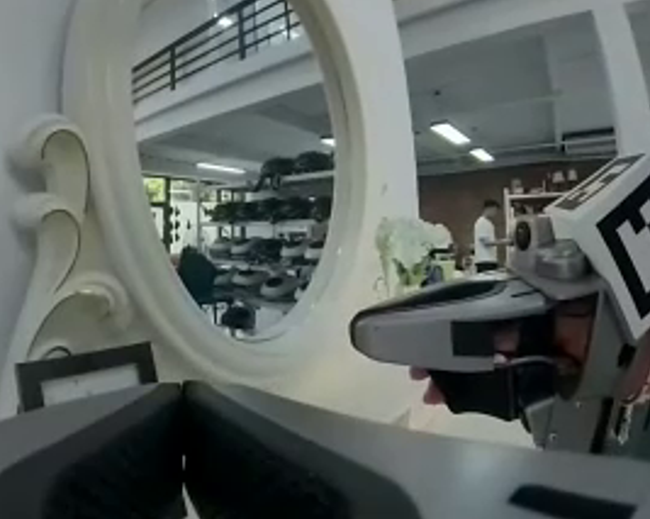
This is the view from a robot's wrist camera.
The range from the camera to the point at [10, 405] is 21 centimetres.
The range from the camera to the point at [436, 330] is 19 centimetres.
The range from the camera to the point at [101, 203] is 25 centimetres.
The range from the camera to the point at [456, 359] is 19 centimetres.
